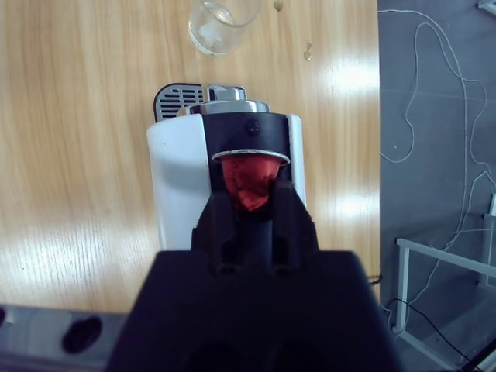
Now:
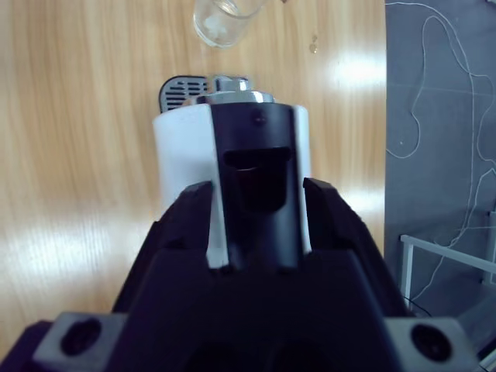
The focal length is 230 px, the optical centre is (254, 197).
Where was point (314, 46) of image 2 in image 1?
[308, 54]
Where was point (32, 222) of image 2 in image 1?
[23, 232]
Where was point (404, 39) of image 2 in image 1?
[397, 45]
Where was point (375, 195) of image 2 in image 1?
[370, 200]
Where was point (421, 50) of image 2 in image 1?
[413, 56]
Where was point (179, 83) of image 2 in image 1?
[174, 90]
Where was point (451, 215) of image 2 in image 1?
[446, 218]
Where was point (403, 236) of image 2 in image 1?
[399, 240]
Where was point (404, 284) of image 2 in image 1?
[401, 288]
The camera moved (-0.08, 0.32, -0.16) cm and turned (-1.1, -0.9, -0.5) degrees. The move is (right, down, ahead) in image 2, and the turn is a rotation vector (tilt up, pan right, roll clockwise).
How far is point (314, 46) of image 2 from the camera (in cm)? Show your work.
Same point in image 1: (308, 54)
Lens distortion: small
Corrected for the turn = (308, 54) rotated by (1.1, 0.9, 0.5) degrees = (314, 48)
Parallax in y = 48 - 46 = 2 px, too small to triangulate
Depth ≈ 36.9 cm
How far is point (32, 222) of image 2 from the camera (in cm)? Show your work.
Same point in image 1: (23, 232)
Lens distortion: too large to triangulate
Depth ≈ 26.1 cm
